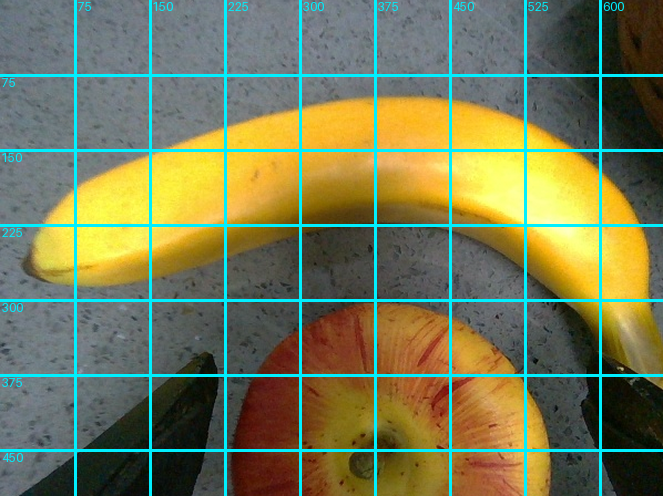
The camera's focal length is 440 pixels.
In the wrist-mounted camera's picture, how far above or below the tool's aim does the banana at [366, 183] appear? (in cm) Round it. Up: 3 cm.
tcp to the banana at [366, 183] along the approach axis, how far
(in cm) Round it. 4 cm.
